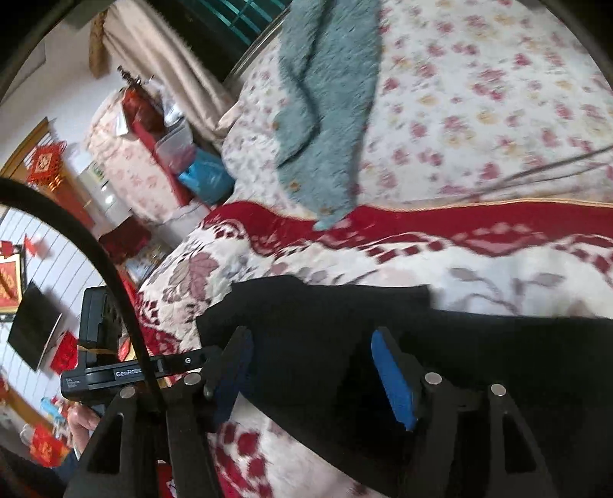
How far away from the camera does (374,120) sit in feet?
1.17

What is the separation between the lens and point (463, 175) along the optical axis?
277 millimetres

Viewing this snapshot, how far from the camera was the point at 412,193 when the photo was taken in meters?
0.36

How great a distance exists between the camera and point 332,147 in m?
0.41

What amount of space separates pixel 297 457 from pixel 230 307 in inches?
8.74

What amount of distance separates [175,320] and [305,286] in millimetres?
402

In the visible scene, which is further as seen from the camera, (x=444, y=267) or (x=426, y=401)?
(x=444, y=267)

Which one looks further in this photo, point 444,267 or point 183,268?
point 183,268

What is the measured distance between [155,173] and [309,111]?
1.27 meters

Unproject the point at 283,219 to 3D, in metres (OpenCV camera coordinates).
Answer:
(-0.067, -0.134, 0.621)

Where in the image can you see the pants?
[338,319]

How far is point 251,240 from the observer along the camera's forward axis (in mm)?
600

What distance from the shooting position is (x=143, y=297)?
0.57m

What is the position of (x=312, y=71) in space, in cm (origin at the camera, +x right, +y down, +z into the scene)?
(0.8, -43.4, 37.7)

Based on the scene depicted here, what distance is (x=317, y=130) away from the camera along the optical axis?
44.4 centimetres

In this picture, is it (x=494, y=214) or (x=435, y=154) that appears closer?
(x=494, y=214)

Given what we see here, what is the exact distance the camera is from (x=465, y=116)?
235mm

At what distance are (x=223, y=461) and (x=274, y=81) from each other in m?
0.77
